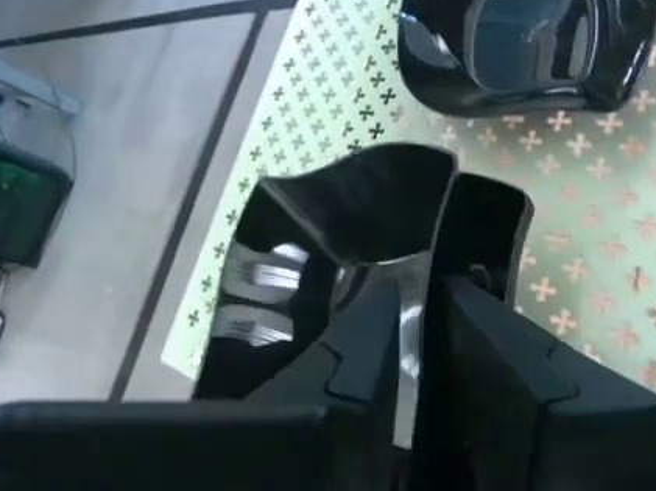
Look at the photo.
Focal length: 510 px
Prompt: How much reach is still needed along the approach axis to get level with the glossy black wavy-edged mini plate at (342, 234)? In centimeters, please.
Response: 4.0 cm

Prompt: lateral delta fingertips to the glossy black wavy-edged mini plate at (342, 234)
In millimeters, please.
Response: left: 20 mm

